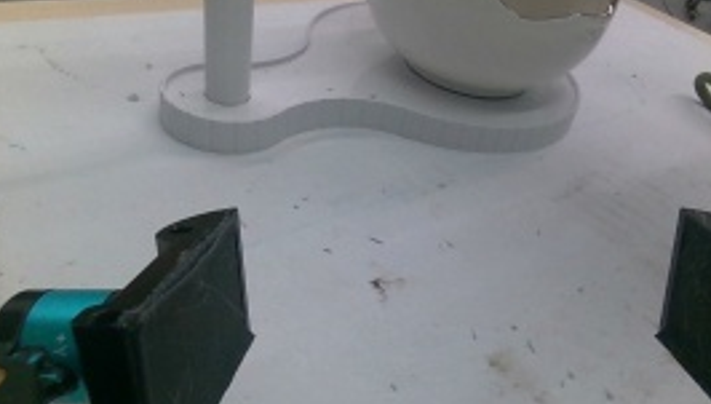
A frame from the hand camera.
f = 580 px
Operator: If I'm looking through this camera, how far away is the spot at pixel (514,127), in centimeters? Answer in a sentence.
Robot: The z-distance from the camera to the spot at pixel (514,127) is 30.3 cm.
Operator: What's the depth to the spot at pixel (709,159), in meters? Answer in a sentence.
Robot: The distance from the camera to the spot at pixel (709,159) is 0.348 m.
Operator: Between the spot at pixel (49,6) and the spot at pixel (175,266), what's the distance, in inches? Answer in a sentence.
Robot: Measured in 3D, the distance from the spot at pixel (49,6) to the spot at pixel (175,266) is 13.1 in.
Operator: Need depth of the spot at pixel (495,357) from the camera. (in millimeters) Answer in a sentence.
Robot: The distance between the lens and the spot at pixel (495,357) is 194 mm.
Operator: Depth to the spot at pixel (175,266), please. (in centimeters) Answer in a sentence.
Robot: The spot at pixel (175,266) lies at roughly 8.2 cm from the camera.
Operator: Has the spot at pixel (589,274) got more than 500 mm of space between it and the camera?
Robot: no
